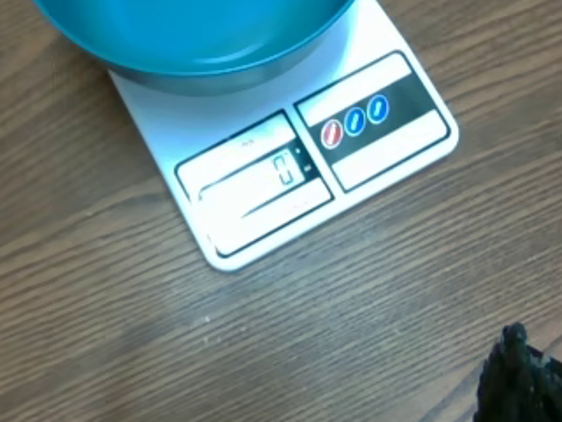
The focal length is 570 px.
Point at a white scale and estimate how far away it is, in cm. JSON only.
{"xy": [274, 153], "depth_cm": 30.4}
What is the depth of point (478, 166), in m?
0.313
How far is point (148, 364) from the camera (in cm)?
29.6
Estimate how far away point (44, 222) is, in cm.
32.1
